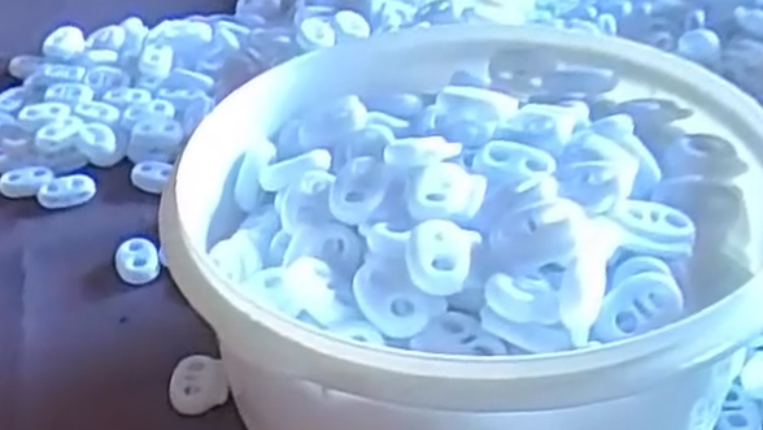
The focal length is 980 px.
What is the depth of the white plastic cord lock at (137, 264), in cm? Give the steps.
Edge pixels: (137, 237), (137, 286)
True span ≈ 1.8 cm
Span in pixels = 286 - 237 = 49 px
Depth = focal length * true span / span in pixels = 980 * 1.8 / 49 = 36.0 cm
